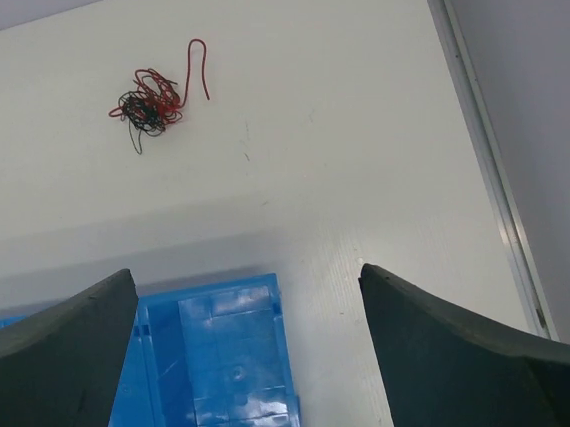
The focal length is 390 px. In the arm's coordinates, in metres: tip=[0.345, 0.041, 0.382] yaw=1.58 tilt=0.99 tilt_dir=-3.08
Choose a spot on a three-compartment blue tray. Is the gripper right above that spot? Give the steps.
Three-compartment blue tray: pixel (206, 390)
Spot straight below the gripper: (274, 269)
Error right in the image ≈ -0.089 m
Error up in the image ≈ -0.157 m
Image right, in the arm's axes = (cos(yaw), sin(yaw)) = (cos(1.58), sin(1.58)) = (-0.009, 1.000)
Image up, in the arm's axes = (-sin(yaw), cos(yaw)) = (-1.000, -0.009)
Move = error right × image right + error up × image up = -0.089 × (-0.009, 1.000) + (-0.157) × (-1.000, -0.009) = (0.158, -0.088) m
Goal = tip + move = (0.345, 0.041) + (0.158, -0.088) = (0.503, -0.047) m
Distance to move = √(0.158² + (-0.088)²) = 0.181 m
Lined up (within 0.02 m)? 0.181 ≥ 0.02, so no
